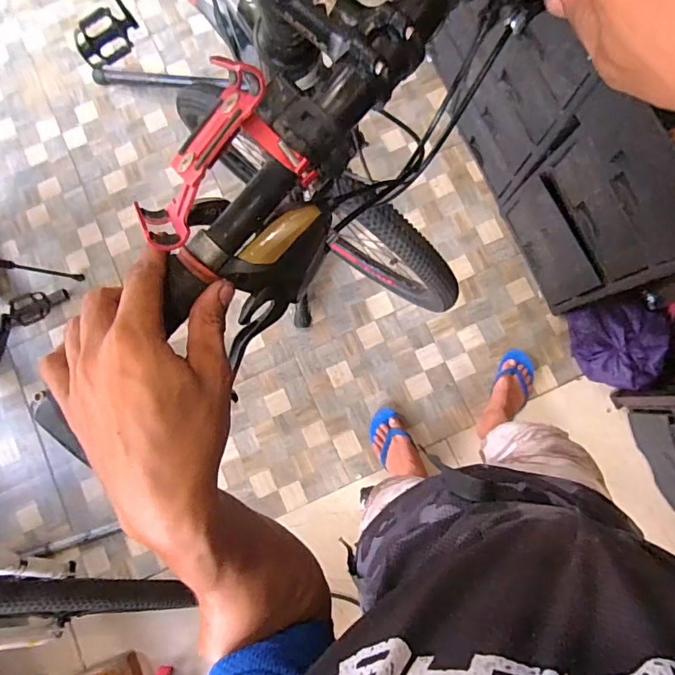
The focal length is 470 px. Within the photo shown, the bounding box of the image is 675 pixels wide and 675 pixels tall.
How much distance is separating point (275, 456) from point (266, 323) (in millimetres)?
1092

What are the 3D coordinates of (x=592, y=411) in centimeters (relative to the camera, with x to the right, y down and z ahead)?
(72.9, 21.1, 134.4)

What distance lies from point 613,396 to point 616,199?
0.623 meters

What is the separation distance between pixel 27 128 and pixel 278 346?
1119 millimetres

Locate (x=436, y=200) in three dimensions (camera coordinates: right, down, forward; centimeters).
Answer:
(30.8, -42.7, 146.6)

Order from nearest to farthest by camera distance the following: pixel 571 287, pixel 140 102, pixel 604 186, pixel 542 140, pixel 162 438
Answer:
pixel 162 438
pixel 604 186
pixel 542 140
pixel 571 287
pixel 140 102

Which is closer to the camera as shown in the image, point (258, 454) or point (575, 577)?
point (575, 577)

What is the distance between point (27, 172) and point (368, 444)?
137.9cm

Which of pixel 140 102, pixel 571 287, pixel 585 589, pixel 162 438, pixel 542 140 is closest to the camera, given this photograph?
pixel 162 438

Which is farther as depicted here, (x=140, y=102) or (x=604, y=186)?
(x=140, y=102)

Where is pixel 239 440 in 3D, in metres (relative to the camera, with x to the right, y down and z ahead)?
(-0.279, 0.294, 1.344)

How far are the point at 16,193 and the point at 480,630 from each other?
175.7cm

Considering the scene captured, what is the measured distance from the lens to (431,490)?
551 mm

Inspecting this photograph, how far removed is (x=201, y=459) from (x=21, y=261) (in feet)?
5.194

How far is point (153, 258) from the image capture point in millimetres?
270

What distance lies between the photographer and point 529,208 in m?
1.296

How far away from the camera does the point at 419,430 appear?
53.89 inches

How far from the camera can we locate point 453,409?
135.9 centimetres

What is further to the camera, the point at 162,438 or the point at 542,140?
the point at 542,140

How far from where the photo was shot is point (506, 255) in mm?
1437

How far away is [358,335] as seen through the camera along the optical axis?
1.413 metres

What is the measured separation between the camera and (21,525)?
1377 millimetres

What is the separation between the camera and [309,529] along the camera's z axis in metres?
1.297
